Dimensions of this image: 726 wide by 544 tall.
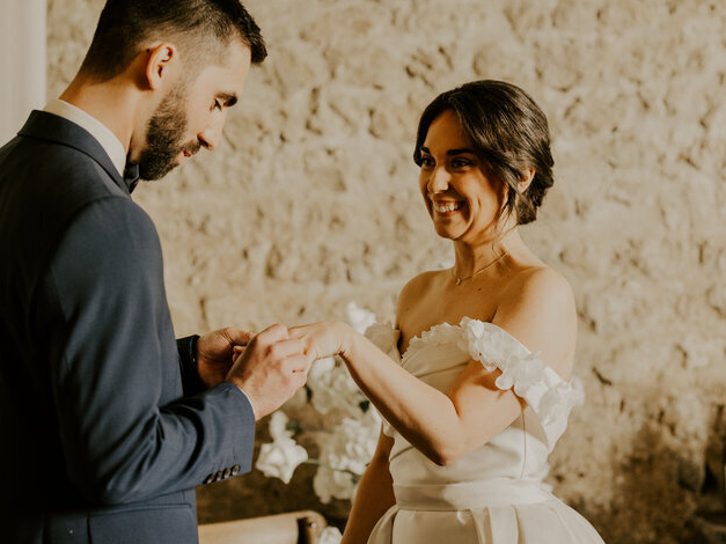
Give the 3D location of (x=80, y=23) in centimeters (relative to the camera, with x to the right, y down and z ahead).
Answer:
(-95, -84, 285)

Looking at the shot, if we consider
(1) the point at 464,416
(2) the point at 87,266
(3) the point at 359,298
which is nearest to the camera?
(2) the point at 87,266

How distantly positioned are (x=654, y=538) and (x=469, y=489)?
1464mm

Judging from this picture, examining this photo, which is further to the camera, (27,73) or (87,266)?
(27,73)

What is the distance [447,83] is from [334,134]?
0.43 metres

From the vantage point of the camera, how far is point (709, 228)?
2963 millimetres

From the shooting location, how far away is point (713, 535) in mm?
2572

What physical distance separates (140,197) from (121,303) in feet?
5.94

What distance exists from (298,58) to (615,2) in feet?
3.68

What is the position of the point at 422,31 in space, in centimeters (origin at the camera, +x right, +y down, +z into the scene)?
(20, -83, 294)

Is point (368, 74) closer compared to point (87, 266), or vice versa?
point (87, 266)

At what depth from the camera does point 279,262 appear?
2867mm

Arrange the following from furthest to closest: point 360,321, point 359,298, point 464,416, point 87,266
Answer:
1. point 359,298
2. point 360,321
3. point 464,416
4. point 87,266

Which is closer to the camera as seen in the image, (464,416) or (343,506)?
(464,416)

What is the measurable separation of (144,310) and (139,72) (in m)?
0.42

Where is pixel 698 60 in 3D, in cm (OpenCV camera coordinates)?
(117, -74, 299)

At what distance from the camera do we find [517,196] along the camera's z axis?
72.0 inches

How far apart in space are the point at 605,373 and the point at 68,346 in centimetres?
219

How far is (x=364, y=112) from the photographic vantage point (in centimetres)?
291

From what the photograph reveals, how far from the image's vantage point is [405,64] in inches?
115

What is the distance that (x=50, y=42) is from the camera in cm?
284

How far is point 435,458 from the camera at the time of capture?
1.60m

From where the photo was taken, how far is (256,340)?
1.37m
